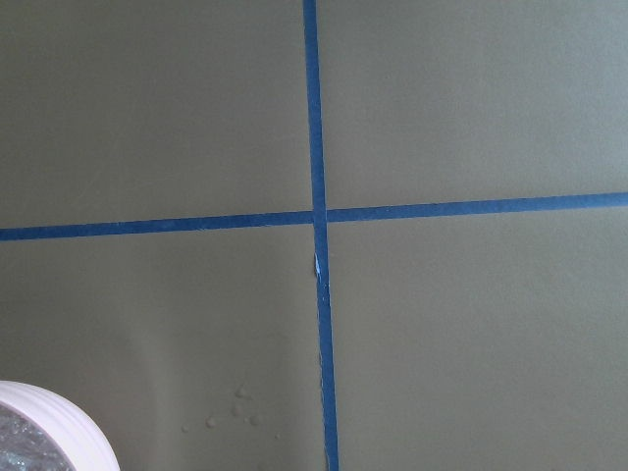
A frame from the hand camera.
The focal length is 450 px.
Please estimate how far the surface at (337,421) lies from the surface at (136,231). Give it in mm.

217

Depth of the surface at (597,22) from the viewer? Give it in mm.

346

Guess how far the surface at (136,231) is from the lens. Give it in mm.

362

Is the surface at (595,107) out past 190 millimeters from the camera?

Yes.

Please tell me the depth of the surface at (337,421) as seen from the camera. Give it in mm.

350

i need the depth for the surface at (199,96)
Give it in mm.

362

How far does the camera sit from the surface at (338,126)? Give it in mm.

355

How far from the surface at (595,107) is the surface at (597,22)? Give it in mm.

66

